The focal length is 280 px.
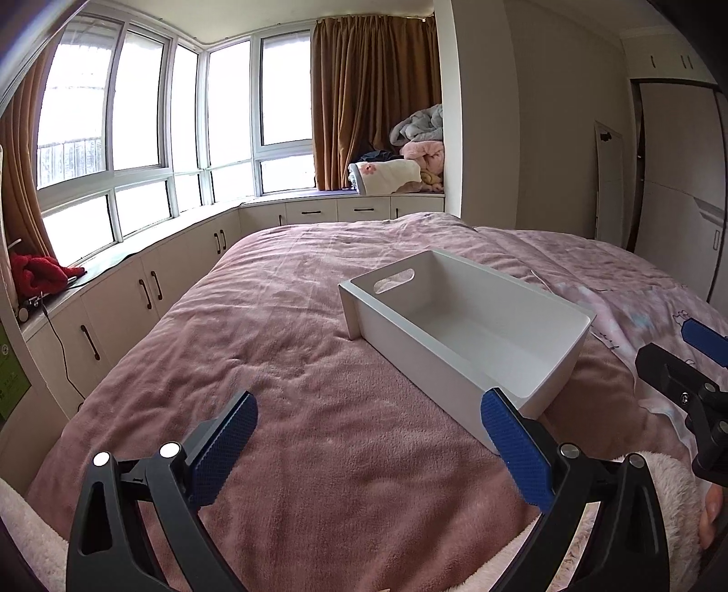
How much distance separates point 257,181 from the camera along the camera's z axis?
2.165 m

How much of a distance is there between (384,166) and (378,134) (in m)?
0.501

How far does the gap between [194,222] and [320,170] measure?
1.187 meters

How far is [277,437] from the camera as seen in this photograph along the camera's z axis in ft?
0.887

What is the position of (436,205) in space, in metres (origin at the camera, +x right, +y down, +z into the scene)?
(0.475, -0.741, 1.767)

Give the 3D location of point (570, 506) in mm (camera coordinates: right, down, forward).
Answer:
(49, 46, 41)

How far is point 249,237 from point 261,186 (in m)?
1.664

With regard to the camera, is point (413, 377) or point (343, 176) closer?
point (413, 377)

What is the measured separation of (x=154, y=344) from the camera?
392 mm

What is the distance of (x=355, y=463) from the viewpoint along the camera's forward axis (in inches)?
9.51

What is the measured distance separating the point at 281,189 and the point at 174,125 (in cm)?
121.3

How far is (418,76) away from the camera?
5.508ft

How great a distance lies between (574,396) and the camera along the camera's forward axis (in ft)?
0.868

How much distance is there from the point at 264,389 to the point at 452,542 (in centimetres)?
27.8

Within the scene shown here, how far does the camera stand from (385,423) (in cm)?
28.6

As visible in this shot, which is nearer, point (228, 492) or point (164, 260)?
point (228, 492)

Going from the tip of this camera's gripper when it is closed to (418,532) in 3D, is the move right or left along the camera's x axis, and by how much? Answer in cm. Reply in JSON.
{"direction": "right", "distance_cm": 4.3}

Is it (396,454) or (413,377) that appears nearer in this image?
(396,454)

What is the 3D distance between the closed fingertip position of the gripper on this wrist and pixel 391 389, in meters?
0.210

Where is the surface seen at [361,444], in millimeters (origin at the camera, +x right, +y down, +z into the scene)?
(-5, 131, 261)

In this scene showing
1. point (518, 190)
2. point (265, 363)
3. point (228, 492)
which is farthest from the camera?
point (518, 190)

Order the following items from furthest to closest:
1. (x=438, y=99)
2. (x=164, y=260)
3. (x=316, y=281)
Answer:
1. (x=438, y=99)
2. (x=164, y=260)
3. (x=316, y=281)

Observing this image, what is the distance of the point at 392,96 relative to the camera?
69.98 inches

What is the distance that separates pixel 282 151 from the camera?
205.5 centimetres

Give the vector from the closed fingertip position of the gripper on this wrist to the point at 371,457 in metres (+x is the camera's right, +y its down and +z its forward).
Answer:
(0.004, 0.105, 0.118)

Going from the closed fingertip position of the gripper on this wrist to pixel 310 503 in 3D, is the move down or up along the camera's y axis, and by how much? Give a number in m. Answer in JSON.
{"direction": "down", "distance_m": 0.134}

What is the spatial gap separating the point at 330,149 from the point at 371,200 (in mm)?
683
